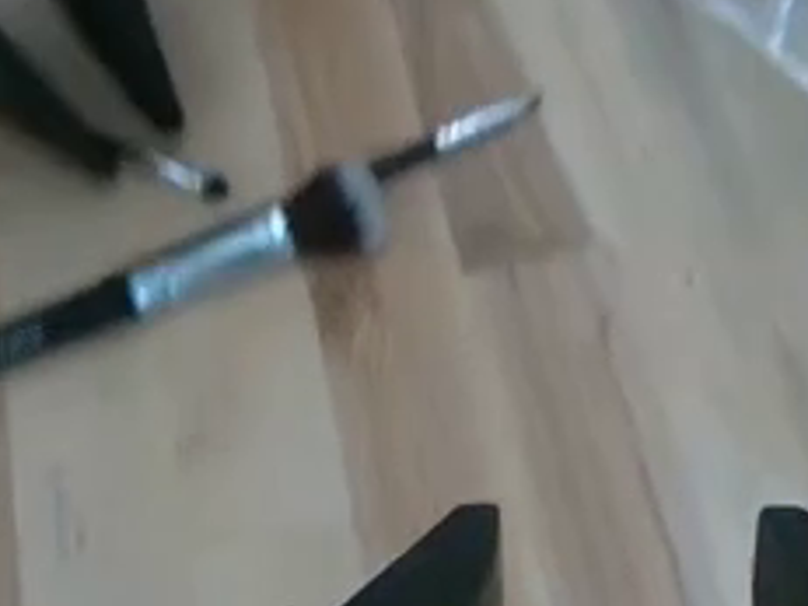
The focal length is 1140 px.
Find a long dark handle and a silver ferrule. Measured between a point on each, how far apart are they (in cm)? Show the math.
Long dark handle: pixel (85, 313), depth ≈ 31.5 cm
Silver ferrule: pixel (243, 250), depth ≈ 32.5 cm
Gap across the image ≈ 4.6 cm
Depth gap = 32.5 − 31.5 = 1.0 cm
Total distance = √(gap across the image² + depth gap²) = √(4.6² + 1.0²) = 4.7 cm
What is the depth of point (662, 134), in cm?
33.8
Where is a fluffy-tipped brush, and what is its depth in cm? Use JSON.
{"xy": [327, 222], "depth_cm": 32.7}
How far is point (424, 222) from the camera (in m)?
0.328
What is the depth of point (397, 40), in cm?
35.5
